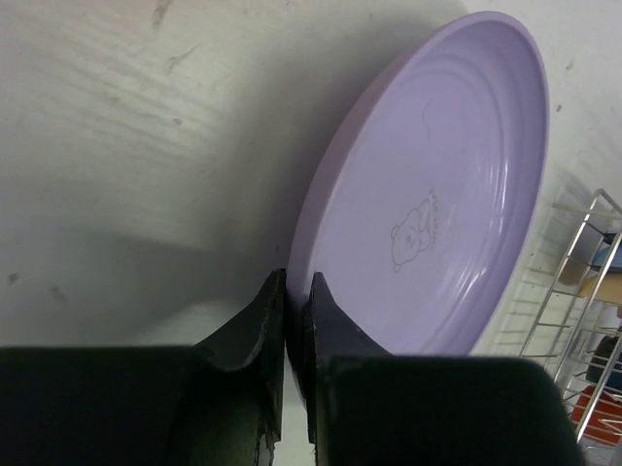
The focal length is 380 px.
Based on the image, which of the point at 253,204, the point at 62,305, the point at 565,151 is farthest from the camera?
the point at 565,151

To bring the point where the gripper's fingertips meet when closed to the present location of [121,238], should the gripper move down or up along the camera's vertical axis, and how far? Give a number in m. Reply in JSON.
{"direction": "up", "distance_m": 0.024}

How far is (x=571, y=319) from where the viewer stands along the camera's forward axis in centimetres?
43.0

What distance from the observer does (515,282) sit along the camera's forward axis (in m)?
0.308

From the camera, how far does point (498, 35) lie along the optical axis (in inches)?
6.27

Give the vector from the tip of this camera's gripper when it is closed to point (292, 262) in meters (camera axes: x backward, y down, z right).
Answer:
(0.026, -0.016, 0.000)

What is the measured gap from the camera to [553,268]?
0.349 metres

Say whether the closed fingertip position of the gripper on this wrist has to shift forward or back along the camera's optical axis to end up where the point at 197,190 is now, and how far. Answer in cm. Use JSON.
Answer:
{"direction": "back", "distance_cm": 1.9}

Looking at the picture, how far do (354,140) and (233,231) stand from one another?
0.056 meters

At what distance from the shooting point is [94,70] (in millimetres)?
102

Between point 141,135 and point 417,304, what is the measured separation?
16.9 centimetres

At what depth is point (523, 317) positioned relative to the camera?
0.341m

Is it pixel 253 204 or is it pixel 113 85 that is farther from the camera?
pixel 253 204

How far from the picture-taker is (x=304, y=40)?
13.6 cm

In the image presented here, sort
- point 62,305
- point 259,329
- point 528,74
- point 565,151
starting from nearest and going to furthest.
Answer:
point 259,329, point 62,305, point 528,74, point 565,151

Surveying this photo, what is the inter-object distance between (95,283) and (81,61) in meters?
0.065

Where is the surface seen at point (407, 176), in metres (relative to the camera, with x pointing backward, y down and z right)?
(-0.178, -0.028, 0.043)

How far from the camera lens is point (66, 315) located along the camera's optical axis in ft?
0.379

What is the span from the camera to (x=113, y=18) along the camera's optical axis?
10.1 cm

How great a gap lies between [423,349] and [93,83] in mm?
215

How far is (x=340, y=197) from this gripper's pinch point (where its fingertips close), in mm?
45

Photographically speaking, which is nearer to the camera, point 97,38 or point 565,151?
point 97,38

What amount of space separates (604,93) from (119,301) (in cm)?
37.5

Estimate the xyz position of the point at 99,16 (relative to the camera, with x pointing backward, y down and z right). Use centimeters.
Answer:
(-9.9, -5.8, -5.8)

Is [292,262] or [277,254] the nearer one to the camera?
[292,262]

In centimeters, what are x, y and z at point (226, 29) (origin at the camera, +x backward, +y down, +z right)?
(-11.9, -6.6, -2.9)

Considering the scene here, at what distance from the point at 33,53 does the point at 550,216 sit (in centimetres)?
34.4
